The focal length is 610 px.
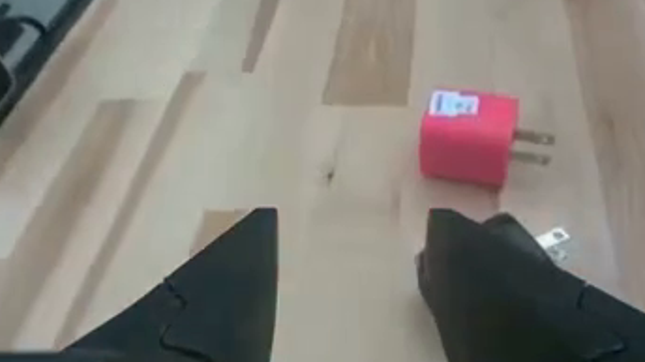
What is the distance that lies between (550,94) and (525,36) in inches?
1.97

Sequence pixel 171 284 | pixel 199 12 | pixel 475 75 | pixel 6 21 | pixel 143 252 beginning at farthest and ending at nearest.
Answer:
pixel 199 12 → pixel 6 21 → pixel 475 75 → pixel 143 252 → pixel 171 284

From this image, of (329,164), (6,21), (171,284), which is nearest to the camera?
(171,284)

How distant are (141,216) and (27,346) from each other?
0.073m

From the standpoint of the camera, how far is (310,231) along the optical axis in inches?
10.80

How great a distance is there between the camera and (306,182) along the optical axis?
0.963 ft

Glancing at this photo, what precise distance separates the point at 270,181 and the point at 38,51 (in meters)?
0.203

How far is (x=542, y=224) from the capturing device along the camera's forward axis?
266 millimetres

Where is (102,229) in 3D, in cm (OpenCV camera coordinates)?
(-10.5, 2.3, 28.7)

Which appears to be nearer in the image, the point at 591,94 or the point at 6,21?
the point at 591,94

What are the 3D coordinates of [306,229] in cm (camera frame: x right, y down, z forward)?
(-0.7, 2.1, 27.5)

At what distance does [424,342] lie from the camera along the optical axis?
237 millimetres

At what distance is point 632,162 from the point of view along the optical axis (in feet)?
0.923

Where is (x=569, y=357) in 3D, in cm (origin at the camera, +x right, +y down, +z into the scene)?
(2.5, 1.8, 6.4)

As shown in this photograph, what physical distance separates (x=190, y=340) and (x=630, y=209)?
249 millimetres

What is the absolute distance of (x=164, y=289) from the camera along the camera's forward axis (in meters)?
0.073

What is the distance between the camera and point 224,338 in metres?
0.064

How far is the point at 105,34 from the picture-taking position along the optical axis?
0.394 meters

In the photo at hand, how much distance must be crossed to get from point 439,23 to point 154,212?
0.200 meters

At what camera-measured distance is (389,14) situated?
0.376 metres

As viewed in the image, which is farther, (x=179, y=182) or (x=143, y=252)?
(x=179, y=182)

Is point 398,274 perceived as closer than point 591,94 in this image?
Yes
